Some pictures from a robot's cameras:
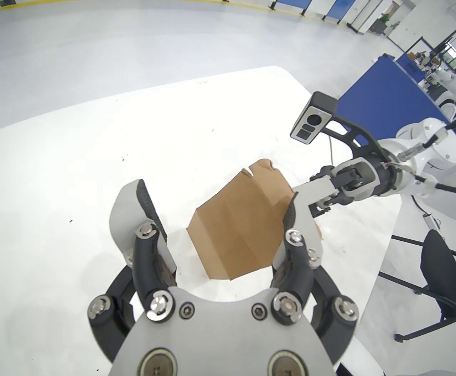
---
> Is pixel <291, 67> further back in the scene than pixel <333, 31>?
nope
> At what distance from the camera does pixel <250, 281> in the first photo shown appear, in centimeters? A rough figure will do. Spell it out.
twenty-five centimetres
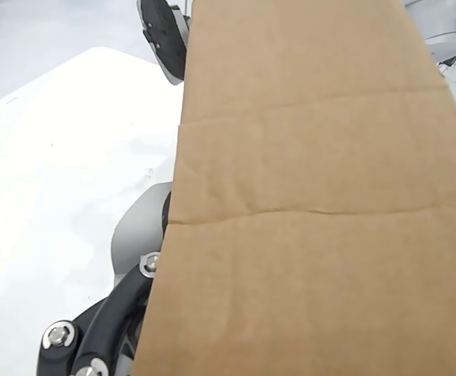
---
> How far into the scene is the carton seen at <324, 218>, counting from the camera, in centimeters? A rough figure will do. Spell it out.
six centimetres
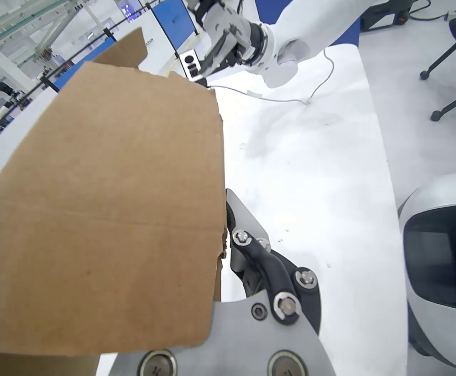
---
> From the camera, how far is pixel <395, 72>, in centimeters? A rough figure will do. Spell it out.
one hundred fifteen centimetres
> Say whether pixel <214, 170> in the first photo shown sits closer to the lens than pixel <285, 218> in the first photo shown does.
nope
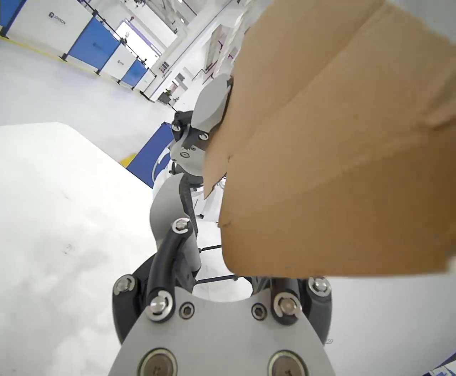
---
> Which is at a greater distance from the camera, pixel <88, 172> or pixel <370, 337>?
pixel <88, 172>
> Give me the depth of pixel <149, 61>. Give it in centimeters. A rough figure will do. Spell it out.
five hundred seventeen centimetres
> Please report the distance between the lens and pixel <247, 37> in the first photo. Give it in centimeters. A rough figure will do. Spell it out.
two hundred twenty-one centimetres
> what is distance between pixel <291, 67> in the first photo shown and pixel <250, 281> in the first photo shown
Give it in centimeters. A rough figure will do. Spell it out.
two hundred eighty-eight centimetres
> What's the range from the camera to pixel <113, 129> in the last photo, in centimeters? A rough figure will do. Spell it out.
two hundred fifty-seven centimetres
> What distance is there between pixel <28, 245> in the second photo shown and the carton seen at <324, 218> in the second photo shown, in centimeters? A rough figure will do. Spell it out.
thirty-four centimetres
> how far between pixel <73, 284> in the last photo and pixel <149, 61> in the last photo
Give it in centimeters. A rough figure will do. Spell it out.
six hundred eighty-three centimetres
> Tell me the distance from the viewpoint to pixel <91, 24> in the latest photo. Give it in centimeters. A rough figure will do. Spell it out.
two hundred ninety-seven centimetres
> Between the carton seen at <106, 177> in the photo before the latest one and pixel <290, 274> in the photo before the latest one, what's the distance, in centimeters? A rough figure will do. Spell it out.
nine centimetres
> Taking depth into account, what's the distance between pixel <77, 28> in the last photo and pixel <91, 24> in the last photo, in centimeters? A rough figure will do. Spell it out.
thirty centimetres
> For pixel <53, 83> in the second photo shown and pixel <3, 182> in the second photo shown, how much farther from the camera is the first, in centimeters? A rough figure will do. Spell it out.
nineteen centimetres
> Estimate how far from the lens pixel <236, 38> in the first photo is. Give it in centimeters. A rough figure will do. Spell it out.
two hundred nine centimetres
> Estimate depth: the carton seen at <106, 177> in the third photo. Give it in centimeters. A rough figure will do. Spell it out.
six centimetres
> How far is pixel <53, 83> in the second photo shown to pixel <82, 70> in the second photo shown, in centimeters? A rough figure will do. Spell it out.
nine centimetres
